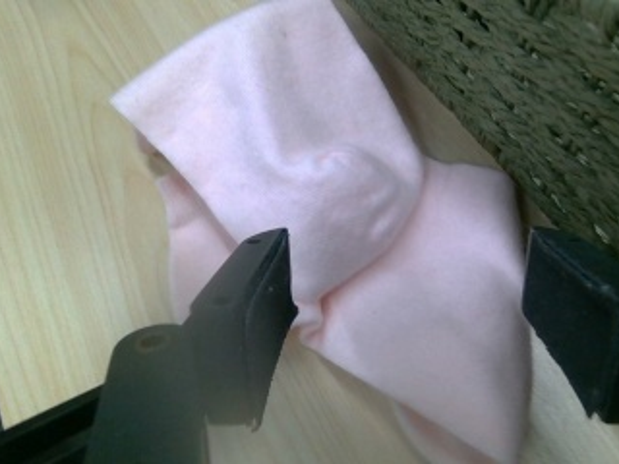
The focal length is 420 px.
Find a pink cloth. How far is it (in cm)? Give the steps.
Location: (262, 107)
Edges: (156, 63), (523, 426)
Size in pixels = √((523 - 156)² + (426 - 63)²) = 516 px
True size ≈ 15.9 cm
Depth = focal length · true size / size in pixels = 420 · 15.9 / 516 = 12.9 cm
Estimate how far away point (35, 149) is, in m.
0.179
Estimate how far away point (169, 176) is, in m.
0.166
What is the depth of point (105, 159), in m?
0.173
